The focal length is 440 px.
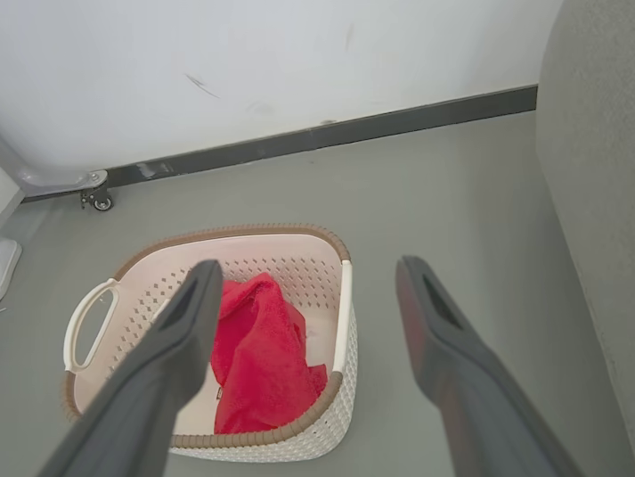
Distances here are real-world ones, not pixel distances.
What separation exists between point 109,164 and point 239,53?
0.376 meters

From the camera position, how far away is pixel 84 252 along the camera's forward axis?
78.6 cm

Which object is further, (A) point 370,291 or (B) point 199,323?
(A) point 370,291

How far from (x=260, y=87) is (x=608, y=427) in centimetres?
63.7

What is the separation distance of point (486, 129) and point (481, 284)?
30.1 cm

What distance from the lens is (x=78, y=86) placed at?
736mm

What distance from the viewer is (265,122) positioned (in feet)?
2.537

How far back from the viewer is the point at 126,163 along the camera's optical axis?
0.864m

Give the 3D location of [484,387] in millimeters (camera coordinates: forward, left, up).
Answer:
(71, -27, -24)

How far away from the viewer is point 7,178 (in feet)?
2.702

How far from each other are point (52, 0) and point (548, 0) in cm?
69.8

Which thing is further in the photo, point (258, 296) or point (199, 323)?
point (258, 296)

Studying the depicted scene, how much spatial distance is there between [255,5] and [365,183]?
30.6cm

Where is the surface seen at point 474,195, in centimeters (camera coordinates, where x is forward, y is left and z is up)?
(64.6, -22.3, 6.0)

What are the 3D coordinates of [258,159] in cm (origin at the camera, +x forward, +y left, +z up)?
(83.4, 11.1, 15.0)

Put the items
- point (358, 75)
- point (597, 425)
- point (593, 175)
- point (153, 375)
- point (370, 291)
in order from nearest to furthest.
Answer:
point (153, 375)
point (593, 175)
point (597, 425)
point (370, 291)
point (358, 75)

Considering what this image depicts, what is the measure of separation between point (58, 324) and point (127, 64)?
43.9 centimetres

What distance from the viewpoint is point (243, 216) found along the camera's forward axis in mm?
739

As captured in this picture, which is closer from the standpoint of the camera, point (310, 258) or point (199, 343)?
point (199, 343)

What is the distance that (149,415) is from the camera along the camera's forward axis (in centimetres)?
6.7

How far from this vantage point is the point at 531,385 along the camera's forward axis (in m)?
0.454

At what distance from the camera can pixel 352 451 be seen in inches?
17.88

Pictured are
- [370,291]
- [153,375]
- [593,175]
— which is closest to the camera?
[153,375]
